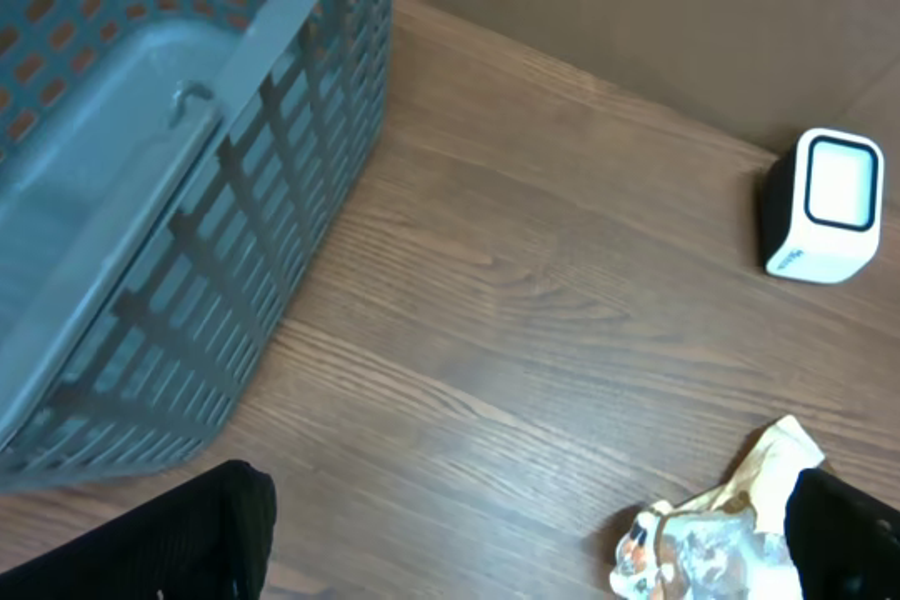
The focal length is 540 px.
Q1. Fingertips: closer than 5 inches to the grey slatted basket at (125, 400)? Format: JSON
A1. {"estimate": false}

